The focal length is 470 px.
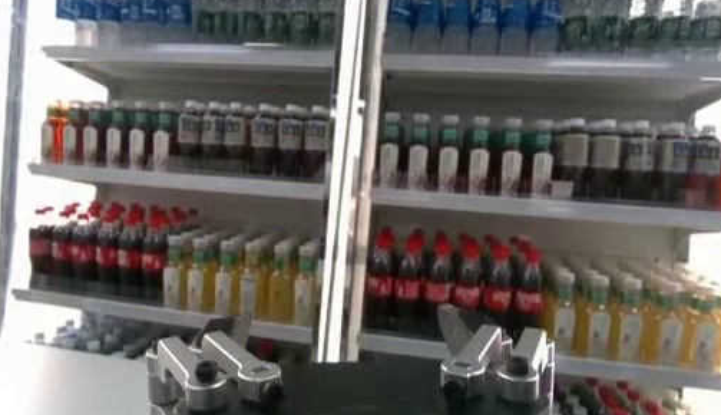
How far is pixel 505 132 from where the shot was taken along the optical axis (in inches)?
46.36

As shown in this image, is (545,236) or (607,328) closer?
(607,328)

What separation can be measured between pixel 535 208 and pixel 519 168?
0.363ft

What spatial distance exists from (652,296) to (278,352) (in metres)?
0.97

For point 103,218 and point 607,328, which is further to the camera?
point 103,218

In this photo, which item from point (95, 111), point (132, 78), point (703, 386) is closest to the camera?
point (703, 386)

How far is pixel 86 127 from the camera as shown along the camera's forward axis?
1283 mm

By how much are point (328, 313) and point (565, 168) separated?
0.67m

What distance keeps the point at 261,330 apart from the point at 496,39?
956 millimetres

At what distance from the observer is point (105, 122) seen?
1.29 m

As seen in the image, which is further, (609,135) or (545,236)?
(545,236)

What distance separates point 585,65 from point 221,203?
112.2cm

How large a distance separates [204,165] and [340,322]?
568 mm

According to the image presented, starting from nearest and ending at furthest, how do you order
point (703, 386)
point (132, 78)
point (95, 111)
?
point (703, 386)
point (95, 111)
point (132, 78)

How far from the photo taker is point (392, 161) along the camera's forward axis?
119.1 cm

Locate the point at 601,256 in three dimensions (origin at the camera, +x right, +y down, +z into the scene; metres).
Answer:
(0.701, 0.143, 1.403)

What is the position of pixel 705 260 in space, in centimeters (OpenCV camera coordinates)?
(90.8, 14.0, 127.5)

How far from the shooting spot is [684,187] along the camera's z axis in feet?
3.69

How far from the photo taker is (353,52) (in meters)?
1.08

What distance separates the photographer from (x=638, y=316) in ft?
3.55

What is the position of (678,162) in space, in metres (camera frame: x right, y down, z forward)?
(0.731, -0.102, 1.115)

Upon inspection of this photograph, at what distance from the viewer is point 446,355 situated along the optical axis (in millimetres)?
1123

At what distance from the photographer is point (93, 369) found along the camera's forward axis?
63.4cm
